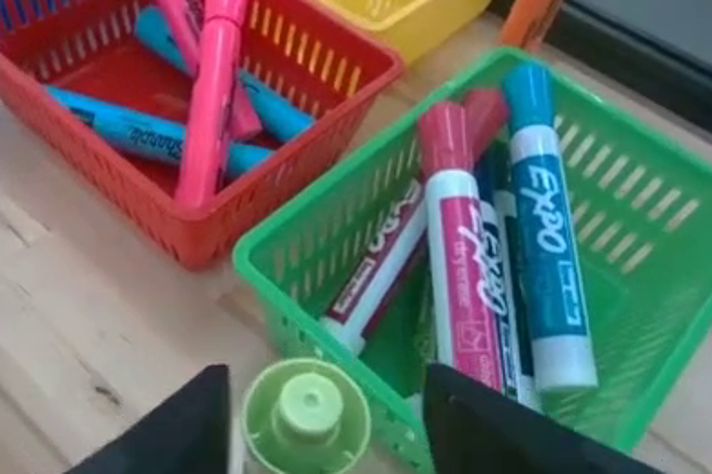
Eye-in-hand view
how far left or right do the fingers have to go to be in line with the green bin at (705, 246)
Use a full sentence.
The off-center distance of the green bin at (705, 246) from the gripper centerline is 14.5 cm right.
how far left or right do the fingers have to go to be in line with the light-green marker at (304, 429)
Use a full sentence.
The off-center distance of the light-green marker at (304, 429) from the gripper centerline is 0.6 cm left.
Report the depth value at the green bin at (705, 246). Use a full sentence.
The camera's distance to the green bin at (705, 246) comes out to 20.9 cm.
